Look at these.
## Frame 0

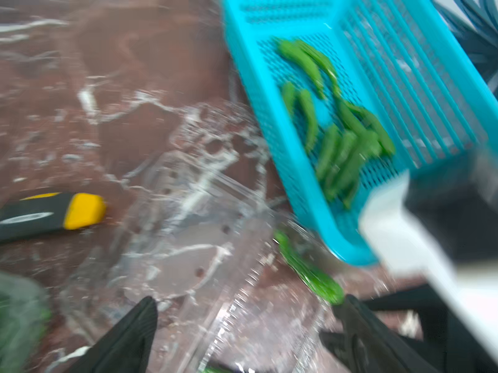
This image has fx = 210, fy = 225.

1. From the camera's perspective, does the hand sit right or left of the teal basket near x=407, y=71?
Left
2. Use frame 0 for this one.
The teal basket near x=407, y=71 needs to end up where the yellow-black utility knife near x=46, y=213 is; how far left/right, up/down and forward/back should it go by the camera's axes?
Left by 40.3 cm; down by 17.1 cm; back by 9.9 cm
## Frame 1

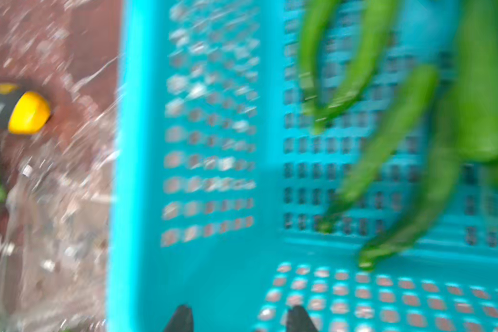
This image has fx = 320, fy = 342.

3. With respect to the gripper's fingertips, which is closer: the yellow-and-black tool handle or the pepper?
The pepper
